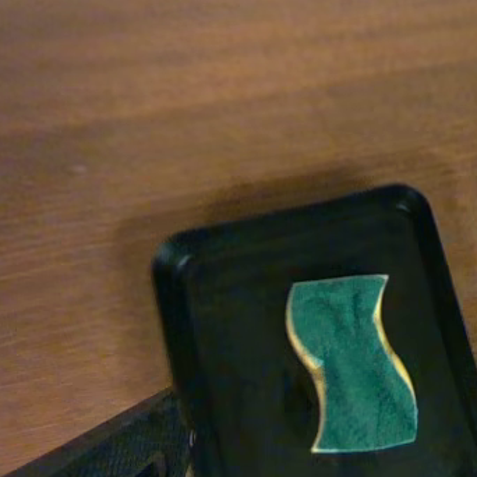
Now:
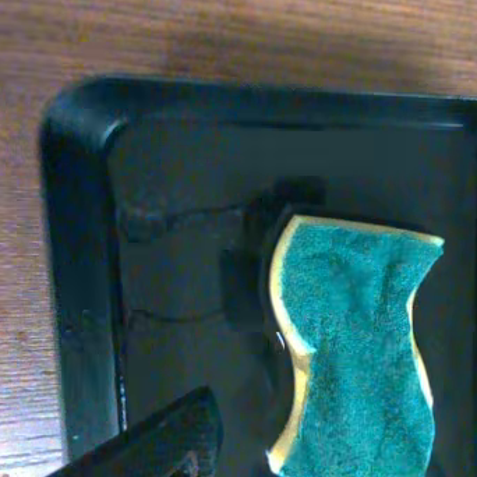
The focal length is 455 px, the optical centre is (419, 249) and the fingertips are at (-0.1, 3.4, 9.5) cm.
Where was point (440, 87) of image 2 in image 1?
[364, 187]
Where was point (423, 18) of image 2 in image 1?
[345, 153]
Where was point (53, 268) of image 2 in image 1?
[169, 357]
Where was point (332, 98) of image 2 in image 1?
[300, 211]
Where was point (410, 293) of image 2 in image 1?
[374, 310]
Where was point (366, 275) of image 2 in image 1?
[341, 305]
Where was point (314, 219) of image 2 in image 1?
[304, 282]
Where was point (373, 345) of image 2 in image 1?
[357, 349]
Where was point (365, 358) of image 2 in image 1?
[354, 359]
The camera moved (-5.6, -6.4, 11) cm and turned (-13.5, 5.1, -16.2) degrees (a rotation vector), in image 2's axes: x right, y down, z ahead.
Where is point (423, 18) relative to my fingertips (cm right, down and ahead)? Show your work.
Match in image 1: (345, 153)
Lens distortion: small
With the camera's turn undone = (345, 153) rotated by (13.5, -5.1, 16.2) degrees = (344, 6)
Disparity in x = 344 - 423 = -79 px
Pixels from centre = 344 - 419 = -75 px
Depth = (focal length * move right - pixels from centre * move ahead) / disparity = (455 * (-5.6) - (-75) * 11) / (-79) = (-2548 - (-825)) / (-79) = -1723 / (-79) = 21.8 cm
Right of the camera = (x - centre x) * depth / focal length = (423 - 419) * 21.8 / 455 = 0.2 cm
Down from the camera = (y - centre y) * depth / focal length = (18 - 249) * 21.8 / 455 = -11.1 cm
From the fingertips = (right, down, depth) - fingertips = (0.2, -11.1, 21.8) - (-0.1, 3.4, 9.5) = (0.3, -14.5, 12.3) cm
Between the fingers? no
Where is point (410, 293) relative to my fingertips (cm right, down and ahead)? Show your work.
Match in image 1: (374, 310)
Lens distortion: small
With the camera's turn undone = (374, 310) rotated by (13.5, -5.1, 16.2) degrees = (333, 183)
Disparity in y = 183 - 293 = -110 px
Pixels from centre = 183 - 249 = -66 px
Depth = (focal length * move down - pixels from centre * move ahead) / disparity = (455 * (-6.4) - (-66) * 11) / (-110) = (-2912 - (-726)) / (-110) = -2186 / (-110) = 19.9 cm
Right of the camera = (x - centre x) * depth / focal length = (410 - 419) * 19.9 / 455 = -0.4 cm
Down from the camera = (y - centre y) * depth / focal length = (293 - 249) * 19.9 / 455 = 1.9 cm
From the fingertips = (right, down, depth) - fingertips = (-0.4, 1.9, 19.9) - (-0.1, 3.4, 9.5) = (-0.3, -1.5, 10.4) cm
Between the fingers? no
